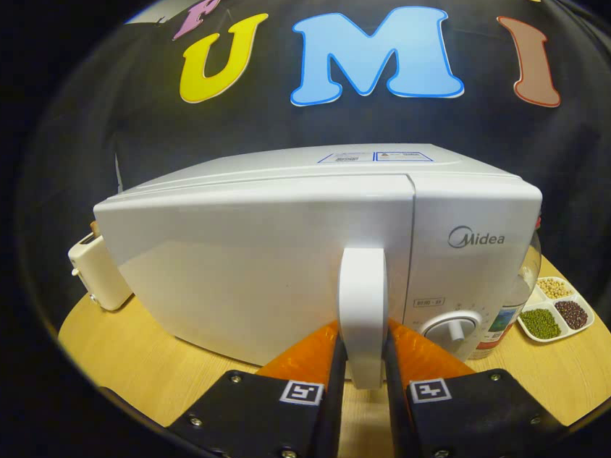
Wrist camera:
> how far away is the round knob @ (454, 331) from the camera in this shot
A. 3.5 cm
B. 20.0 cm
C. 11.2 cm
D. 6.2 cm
C. 11.2 cm
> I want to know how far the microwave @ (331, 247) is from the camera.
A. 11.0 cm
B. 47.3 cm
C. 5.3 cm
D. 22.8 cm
A. 11.0 cm
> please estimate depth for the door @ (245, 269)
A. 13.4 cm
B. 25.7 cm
A. 13.4 cm
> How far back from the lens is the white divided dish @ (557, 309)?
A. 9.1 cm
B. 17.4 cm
B. 17.4 cm
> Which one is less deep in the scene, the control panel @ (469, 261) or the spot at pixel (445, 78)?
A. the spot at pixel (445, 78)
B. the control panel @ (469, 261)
B. the control panel @ (469, 261)
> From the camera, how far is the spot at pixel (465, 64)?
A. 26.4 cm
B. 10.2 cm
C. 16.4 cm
A. 26.4 cm
